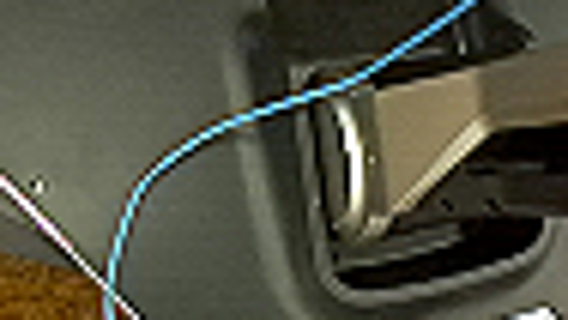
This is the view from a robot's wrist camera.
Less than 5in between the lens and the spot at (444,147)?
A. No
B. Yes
A. No

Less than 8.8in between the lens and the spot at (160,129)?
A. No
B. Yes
A. No

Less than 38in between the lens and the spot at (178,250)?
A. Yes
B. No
A. Yes

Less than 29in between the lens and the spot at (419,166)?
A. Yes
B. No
A. Yes

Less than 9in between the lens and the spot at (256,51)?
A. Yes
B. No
B. No

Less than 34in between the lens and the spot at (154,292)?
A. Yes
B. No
A. Yes

